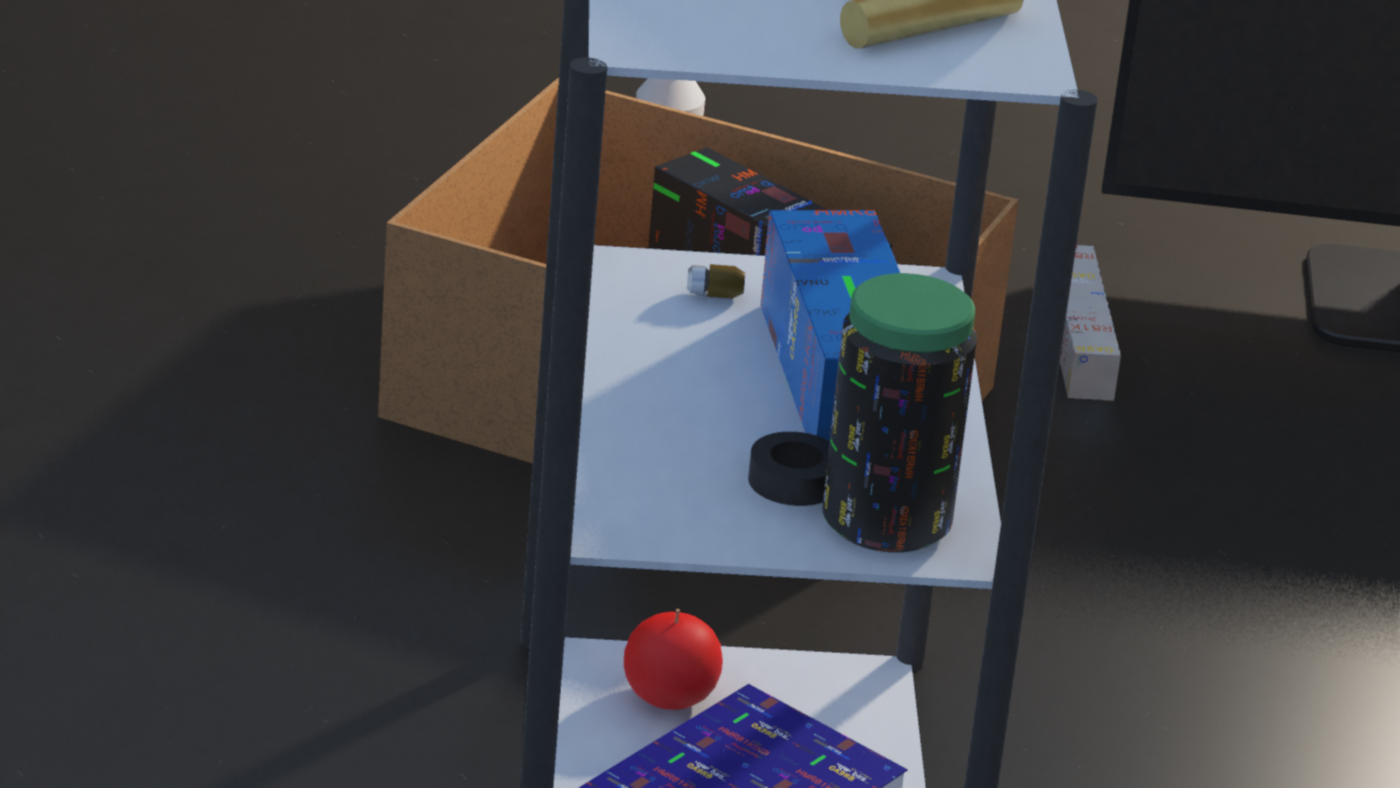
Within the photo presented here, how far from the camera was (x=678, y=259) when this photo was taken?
2587mm

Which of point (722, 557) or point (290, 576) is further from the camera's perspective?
point (290, 576)

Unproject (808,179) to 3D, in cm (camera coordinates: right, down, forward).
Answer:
(8.7, -17.2, 310.4)

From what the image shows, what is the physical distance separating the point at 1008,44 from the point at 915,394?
211 millimetres

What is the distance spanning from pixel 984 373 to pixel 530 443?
38.2 cm

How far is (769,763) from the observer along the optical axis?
2592 mm

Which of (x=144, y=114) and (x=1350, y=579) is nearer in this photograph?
(x=1350, y=579)

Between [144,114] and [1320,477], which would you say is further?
[144,114]

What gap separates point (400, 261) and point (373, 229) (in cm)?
34.7

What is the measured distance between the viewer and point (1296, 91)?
3208 mm

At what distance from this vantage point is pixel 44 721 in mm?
2621

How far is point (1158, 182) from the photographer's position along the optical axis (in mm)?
3260

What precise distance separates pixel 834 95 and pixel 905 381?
1376 mm

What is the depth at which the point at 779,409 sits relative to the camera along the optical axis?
242.4cm

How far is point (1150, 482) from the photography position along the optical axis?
9.885 ft

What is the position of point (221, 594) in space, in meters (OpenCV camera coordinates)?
(-0.342, 0.143, 2.773)

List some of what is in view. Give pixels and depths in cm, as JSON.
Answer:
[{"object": "plug", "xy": [716, 281], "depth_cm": 253.1}]

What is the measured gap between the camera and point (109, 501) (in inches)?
112.94
